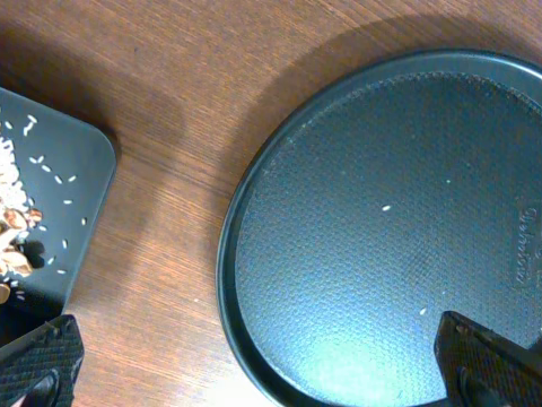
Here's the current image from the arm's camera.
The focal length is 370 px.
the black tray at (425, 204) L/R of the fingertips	Right.
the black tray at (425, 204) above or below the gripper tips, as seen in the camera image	Above.
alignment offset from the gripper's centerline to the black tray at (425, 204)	5.6 in right, 2.7 in down.
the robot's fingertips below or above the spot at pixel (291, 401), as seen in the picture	Above.
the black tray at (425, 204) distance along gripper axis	8.6 in.
